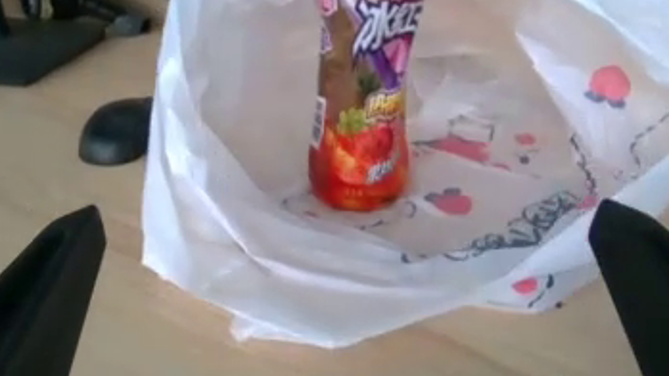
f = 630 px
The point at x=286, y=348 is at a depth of 0.282 m.
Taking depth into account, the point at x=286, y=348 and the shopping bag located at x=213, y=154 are 0.117 m apart.
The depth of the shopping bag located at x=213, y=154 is 0.340 m.
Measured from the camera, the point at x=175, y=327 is 0.292 m away.
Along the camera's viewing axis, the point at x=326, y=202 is 0.403 m out.
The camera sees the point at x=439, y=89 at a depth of 0.532 m.
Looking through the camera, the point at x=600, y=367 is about 0.282 m away.
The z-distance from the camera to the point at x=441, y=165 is 0.448 m.
